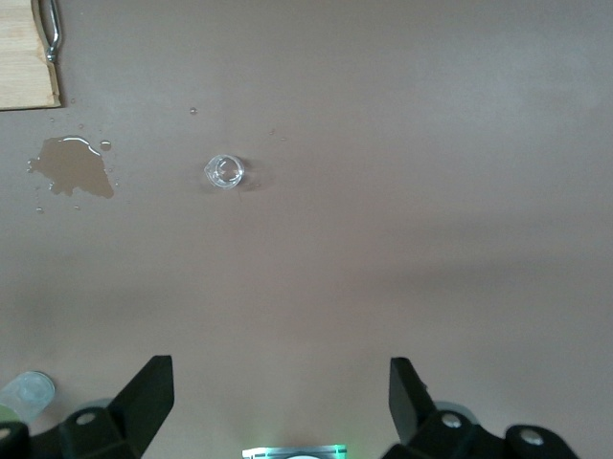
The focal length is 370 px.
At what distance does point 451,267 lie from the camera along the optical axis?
622mm

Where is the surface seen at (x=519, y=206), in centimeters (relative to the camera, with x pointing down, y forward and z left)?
(-4.1, 60.0, -34.3)

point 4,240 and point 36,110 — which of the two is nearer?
point 36,110

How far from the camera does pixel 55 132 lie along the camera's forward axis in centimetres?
55.9

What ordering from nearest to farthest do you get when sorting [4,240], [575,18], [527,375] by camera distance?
[575,18] → [4,240] → [527,375]

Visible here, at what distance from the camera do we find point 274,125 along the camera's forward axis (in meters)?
0.563

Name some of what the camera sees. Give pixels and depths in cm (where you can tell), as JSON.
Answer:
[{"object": "wet puddle", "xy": [73, 167], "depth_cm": 57.2}, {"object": "wooden cutting board", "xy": [24, 57], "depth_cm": 51.8}, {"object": "small clear glass", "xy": [225, 172]}]

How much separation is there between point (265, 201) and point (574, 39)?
0.520 meters

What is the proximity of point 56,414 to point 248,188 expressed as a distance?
552 millimetres

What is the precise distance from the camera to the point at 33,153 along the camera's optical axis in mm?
565

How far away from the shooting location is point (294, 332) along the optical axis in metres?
0.643

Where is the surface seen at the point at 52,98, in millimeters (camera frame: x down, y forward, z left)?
(-193, 530, 371)

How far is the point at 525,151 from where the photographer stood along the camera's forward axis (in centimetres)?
58.0

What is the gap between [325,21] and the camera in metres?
0.531

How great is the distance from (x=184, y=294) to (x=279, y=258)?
17.2 cm

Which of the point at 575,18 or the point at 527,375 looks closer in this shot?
the point at 575,18

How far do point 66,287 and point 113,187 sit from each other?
19.4 centimetres

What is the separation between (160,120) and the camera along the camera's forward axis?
0.559m
